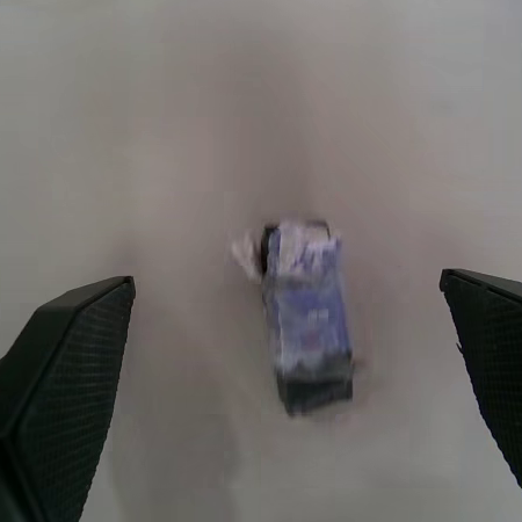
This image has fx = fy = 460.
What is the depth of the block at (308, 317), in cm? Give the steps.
Physical size ≈ 4.5 cm
Endpoints: (278, 223), (336, 401)
Size in the image = √((336 − 278)² + (401 − 223)²) = 187 px
Distance from the camera = focal length × physical size / size in the image = 460 × 4.5 / 187 = 11.1 cm
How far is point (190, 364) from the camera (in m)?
0.110
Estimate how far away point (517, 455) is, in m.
0.074
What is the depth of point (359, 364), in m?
0.111
